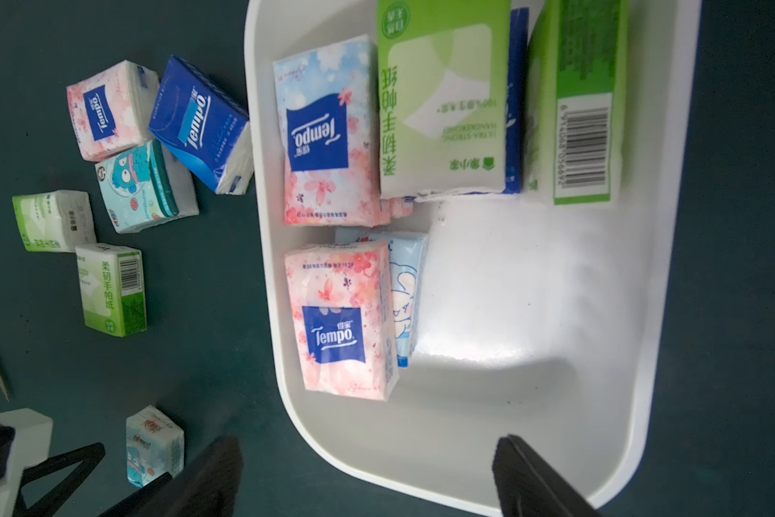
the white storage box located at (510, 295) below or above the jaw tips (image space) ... above
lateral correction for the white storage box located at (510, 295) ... right
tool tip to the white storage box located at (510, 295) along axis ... 10 cm
